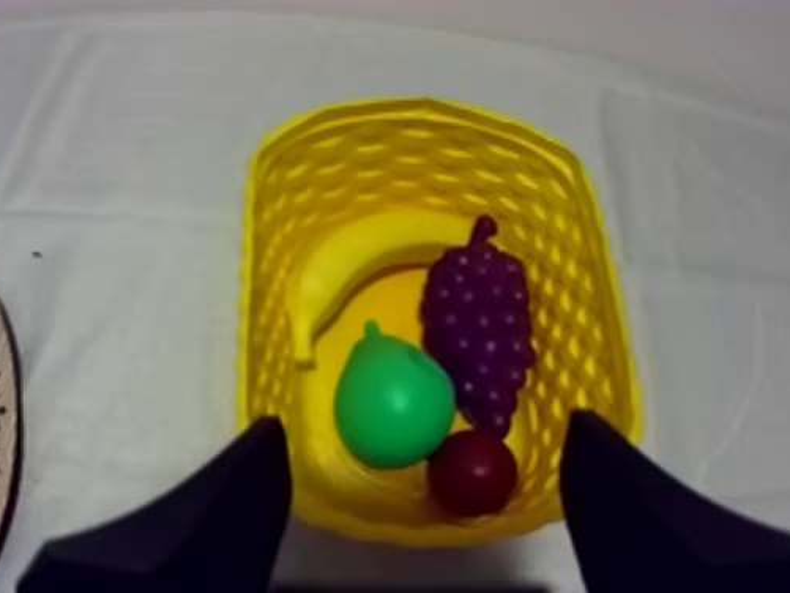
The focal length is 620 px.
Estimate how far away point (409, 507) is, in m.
0.31
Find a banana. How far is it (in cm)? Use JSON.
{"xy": [336, 259], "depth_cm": 33.8}
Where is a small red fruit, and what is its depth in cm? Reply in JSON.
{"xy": [472, 470], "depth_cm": 30.4}
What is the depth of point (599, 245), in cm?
30.5
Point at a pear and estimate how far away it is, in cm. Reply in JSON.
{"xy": [393, 401], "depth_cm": 28.9}
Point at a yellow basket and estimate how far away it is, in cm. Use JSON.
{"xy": [424, 119], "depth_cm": 32.1}
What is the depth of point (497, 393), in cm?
33.1
